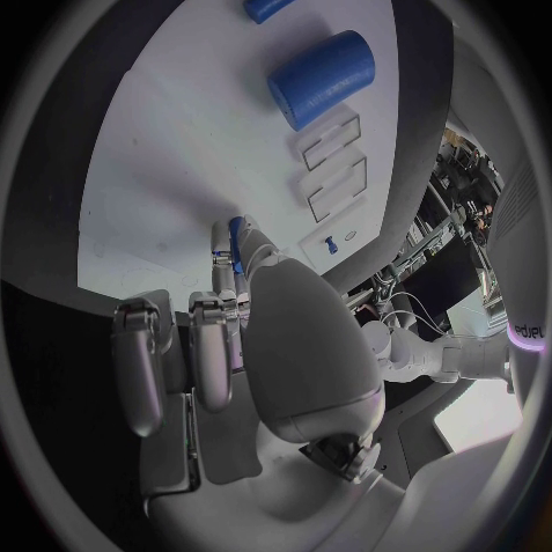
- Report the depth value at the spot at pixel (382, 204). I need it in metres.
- 0.222m
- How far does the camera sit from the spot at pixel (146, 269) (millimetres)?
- 144mm
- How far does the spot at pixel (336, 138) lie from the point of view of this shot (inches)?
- 4.4in
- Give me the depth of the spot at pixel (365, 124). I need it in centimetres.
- 10.5cm
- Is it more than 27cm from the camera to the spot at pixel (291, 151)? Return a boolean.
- false
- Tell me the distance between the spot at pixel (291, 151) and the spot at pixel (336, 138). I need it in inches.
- 1.7in
